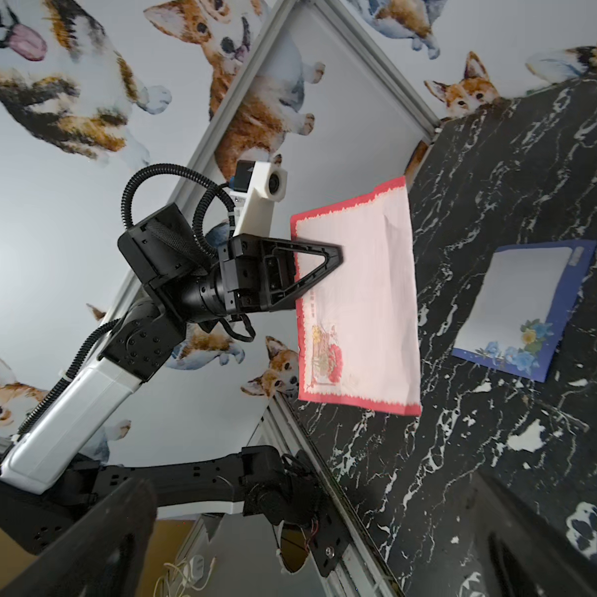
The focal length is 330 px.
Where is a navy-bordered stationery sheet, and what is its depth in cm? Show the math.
Pixel: (510, 334)
Edge pixels: (497, 369), (546, 242)
Span in the image = sqrt((546 - 497)**2 + (369 - 242)**2) = 136 px
True span ~ 16.7 cm
Depth = focal length * true span / span in the image = 330 * 16.7 / 136 = 40.5 cm
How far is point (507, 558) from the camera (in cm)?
8.2
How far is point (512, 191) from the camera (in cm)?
51.9
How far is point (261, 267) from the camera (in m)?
0.321
